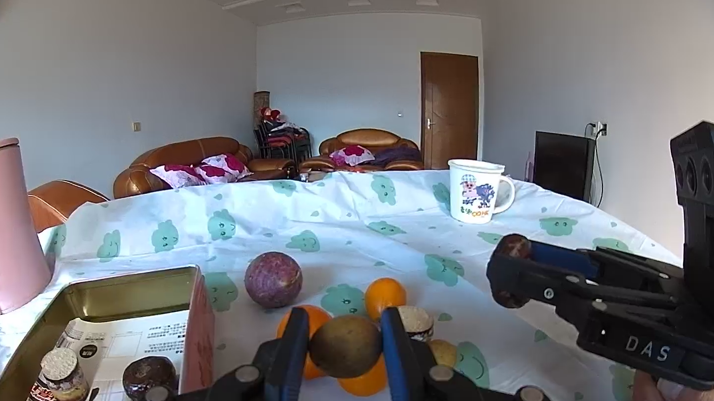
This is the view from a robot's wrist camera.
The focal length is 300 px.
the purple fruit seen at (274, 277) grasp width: 5.0 cm
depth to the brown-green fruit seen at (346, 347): 10.6 cm
